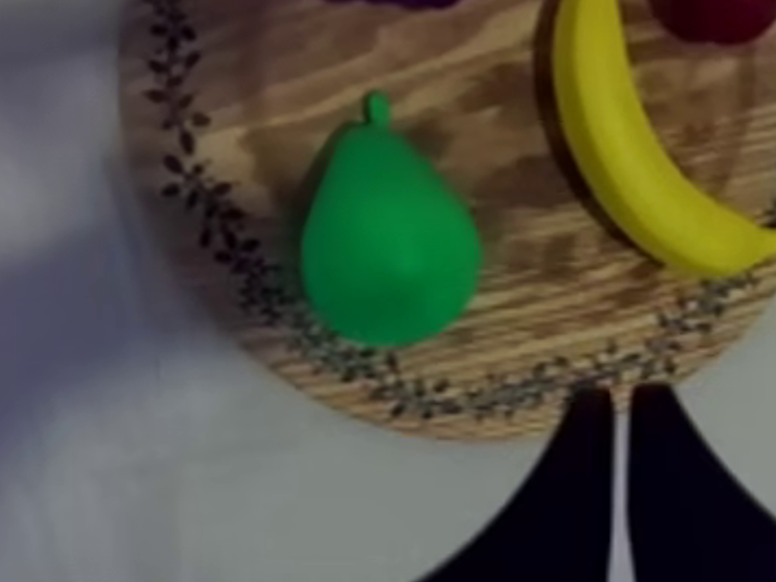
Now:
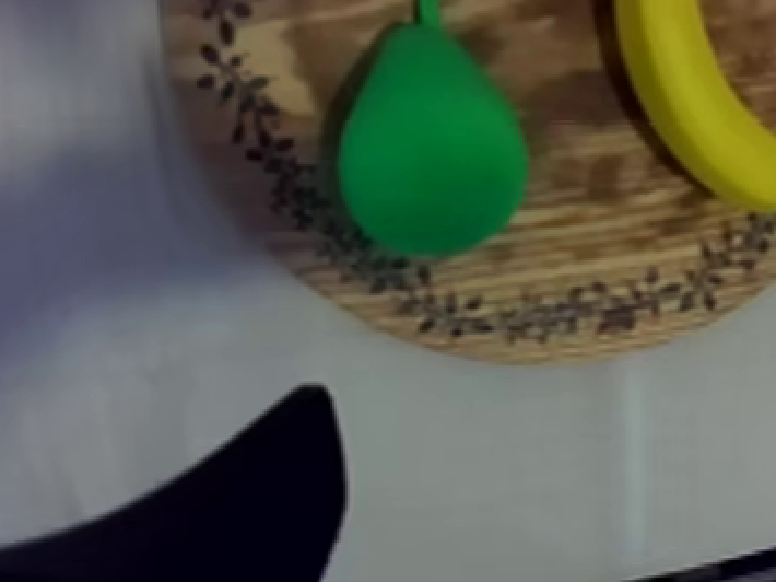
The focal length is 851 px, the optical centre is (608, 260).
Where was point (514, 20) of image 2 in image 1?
[461, 112]
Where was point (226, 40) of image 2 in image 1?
[187, 149]
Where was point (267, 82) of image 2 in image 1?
[230, 187]
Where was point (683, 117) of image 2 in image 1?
[627, 194]
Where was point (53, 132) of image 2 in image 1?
[30, 243]
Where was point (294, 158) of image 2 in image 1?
[260, 258]
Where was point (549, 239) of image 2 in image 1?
[509, 320]
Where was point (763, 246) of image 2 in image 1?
[718, 309]
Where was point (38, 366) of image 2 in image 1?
[30, 467]
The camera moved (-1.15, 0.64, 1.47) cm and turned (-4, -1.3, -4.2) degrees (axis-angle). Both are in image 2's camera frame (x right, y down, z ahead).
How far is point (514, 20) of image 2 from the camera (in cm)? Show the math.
In image 1: (461, 112)
Lens distortion: too large to triangulate
Depth: about 34.9 cm
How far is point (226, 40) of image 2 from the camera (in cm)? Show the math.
In image 1: (187, 149)
Lens distortion: too large to triangulate
Depth: about 30.5 cm
